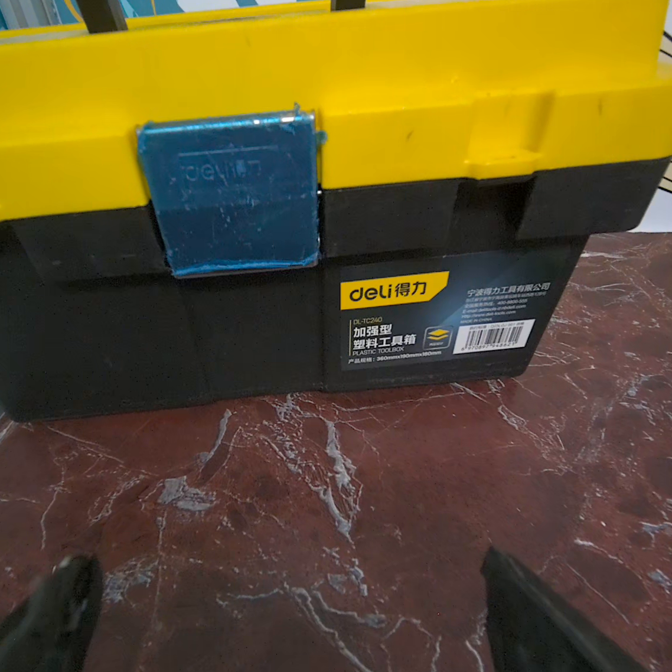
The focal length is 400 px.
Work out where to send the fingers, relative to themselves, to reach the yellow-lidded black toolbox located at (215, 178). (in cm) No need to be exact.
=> 3 centimetres to the left / 7 centimetres up / 10 centimetres forward
